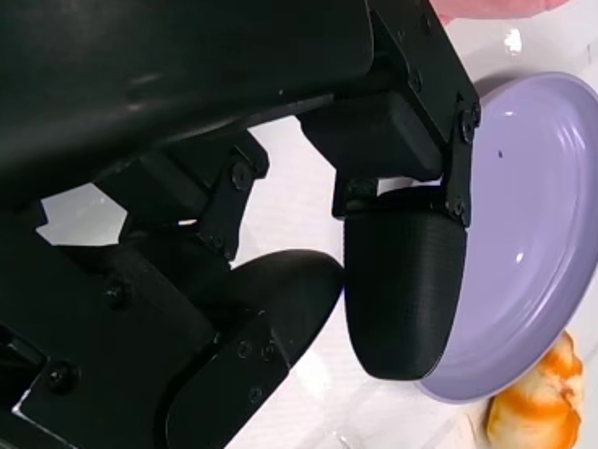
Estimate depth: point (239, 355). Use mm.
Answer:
~105 millimetres
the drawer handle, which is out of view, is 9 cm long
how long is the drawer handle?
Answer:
9 cm
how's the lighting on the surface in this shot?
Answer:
bright, with some shiny glare
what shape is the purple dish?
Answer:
it looks round with a raised rim, seen at an angle so it comes across as an oval.
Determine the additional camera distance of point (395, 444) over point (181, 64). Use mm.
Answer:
~330 millimetres
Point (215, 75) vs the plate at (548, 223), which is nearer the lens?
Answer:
point (215, 75)
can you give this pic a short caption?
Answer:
black robot gripper over a tabletop
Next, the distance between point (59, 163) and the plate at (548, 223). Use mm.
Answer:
~396 millimetres
